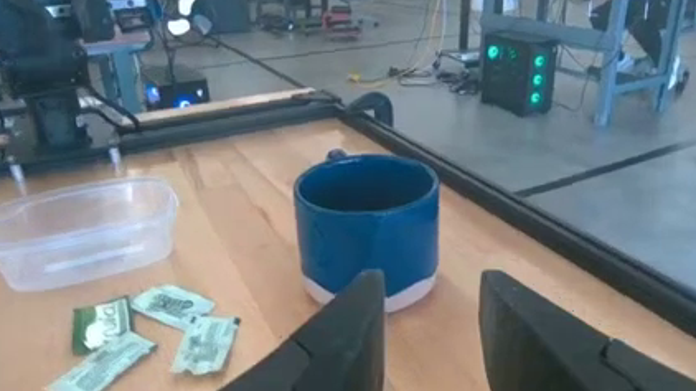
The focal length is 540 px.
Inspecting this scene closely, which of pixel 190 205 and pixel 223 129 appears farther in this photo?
pixel 223 129

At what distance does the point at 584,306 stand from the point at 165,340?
0.935ft

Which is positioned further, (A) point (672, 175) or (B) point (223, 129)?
(A) point (672, 175)

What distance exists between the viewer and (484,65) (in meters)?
3.490

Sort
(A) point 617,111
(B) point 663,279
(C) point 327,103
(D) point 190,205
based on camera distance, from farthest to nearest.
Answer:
(A) point 617,111 > (C) point 327,103 > (D) point 190,205 > (B) point 663,279

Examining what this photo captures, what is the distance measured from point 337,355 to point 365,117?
0.684 meters

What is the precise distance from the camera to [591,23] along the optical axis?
309.9 cm

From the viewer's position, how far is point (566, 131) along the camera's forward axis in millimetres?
3001

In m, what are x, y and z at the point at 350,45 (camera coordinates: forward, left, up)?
(4.667, -0.030, 1.295)

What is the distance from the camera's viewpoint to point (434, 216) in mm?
358

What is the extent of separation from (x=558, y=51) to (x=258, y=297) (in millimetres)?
3320

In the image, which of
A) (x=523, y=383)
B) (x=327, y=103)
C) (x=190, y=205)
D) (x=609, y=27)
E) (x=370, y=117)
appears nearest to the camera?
(x=523, y=383)

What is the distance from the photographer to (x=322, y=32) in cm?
500.1

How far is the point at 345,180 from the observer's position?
414 mm

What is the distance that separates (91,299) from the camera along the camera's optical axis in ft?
1.345

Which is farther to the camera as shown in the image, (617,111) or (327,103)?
(617,111)

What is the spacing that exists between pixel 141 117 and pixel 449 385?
64.6 centimetres

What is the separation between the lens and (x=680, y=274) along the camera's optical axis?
1.698 m

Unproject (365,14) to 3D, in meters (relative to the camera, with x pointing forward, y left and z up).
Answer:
(5.089, -0.172, 1.709)

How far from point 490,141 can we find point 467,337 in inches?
106.98

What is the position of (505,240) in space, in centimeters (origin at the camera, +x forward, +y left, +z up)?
(44.7, -13.4, -3.8)

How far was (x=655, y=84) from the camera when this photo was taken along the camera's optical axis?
10.562 feet

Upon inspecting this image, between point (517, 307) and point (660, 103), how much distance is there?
3801 mm
